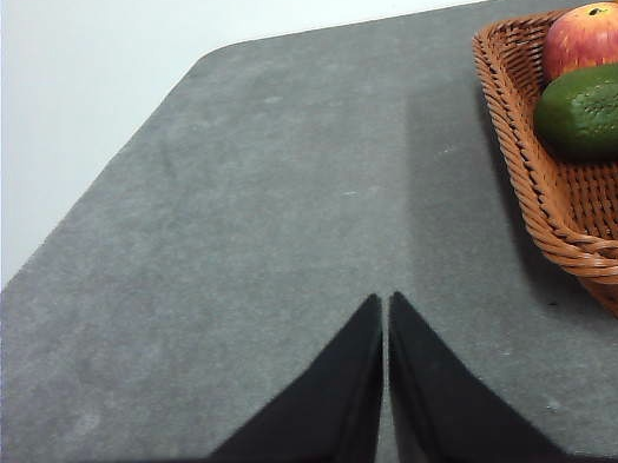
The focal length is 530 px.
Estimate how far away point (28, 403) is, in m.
0.267
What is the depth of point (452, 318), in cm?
26.6
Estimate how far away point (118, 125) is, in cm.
79.5
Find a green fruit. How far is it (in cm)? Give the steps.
Position in the image: (602, 112)
Endpoints: (598, 66), (613, 157)
Span in the image = √((613 − 598)² + (157 − 66)²) = 92 px
True span ≈ 5.5 cm
Depth = focal length × true span / span in the image = 530 × 5.5 / 92 = 31.7 cm
